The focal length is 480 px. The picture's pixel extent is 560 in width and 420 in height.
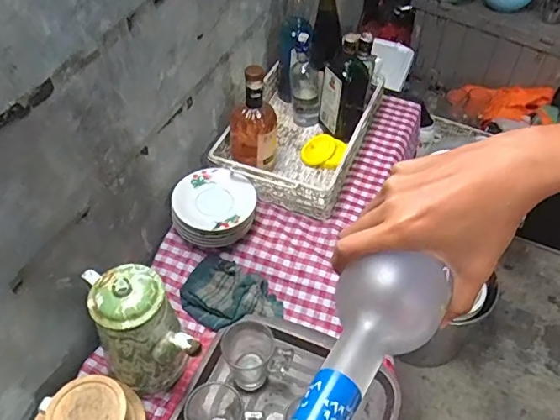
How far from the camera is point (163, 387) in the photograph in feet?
2.39

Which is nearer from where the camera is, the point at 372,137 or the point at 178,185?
the point at 178,185

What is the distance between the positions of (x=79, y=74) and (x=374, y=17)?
63.23 inches

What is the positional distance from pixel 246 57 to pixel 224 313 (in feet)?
1.77

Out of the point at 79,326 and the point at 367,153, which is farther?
the point at 367,153

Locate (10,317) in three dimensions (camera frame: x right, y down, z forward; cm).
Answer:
(-34.1, 13.7, 60.6)

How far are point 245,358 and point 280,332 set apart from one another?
2.83 inches

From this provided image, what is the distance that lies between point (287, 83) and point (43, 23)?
2.230 ft

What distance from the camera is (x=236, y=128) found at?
970 mm

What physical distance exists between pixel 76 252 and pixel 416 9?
1.51 meters

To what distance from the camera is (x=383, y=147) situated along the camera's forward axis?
1.08 meters

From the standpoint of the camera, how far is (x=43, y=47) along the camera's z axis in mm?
519

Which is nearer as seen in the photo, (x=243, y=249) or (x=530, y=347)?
(x=243, y=249)

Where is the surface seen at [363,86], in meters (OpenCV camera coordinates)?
(0.174, -0.257, 0.994)

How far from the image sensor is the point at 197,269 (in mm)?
854

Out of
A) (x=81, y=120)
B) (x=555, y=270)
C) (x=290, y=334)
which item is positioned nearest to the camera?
(x=81, y=120)

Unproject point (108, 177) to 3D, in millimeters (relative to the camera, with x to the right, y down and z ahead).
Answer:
(-252, -48, 704)

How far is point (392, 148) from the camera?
1083mm

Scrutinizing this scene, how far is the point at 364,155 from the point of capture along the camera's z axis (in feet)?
3.47

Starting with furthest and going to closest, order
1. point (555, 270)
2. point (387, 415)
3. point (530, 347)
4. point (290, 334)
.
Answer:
point (555, 270), point (530, 347), point (290, 334), point (387, 415)

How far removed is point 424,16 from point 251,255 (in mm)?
1245

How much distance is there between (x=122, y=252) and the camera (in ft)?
2.63

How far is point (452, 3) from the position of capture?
5.434 feet
